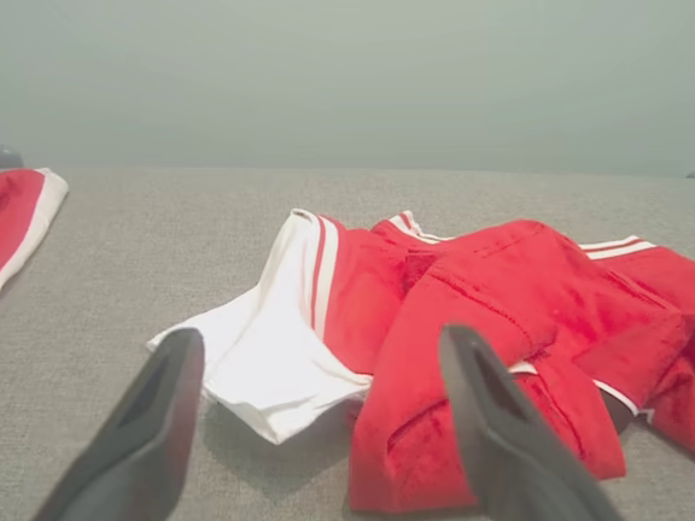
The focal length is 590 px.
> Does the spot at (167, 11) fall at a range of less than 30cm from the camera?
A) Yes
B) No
B) No
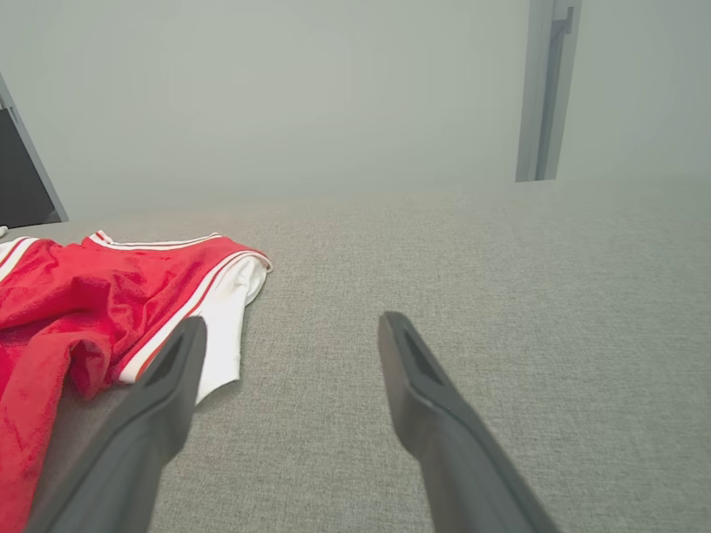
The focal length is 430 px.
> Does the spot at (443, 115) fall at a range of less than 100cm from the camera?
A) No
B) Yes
B) Yes
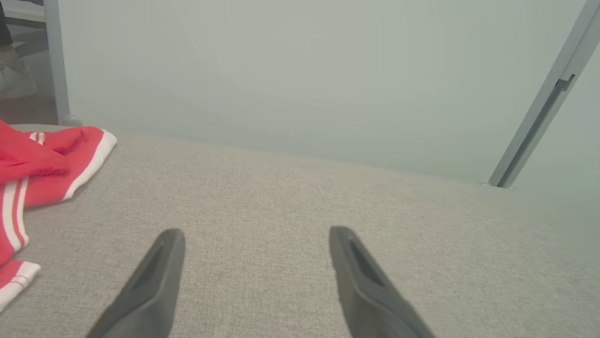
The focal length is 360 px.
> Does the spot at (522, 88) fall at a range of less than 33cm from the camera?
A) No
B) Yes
A) No
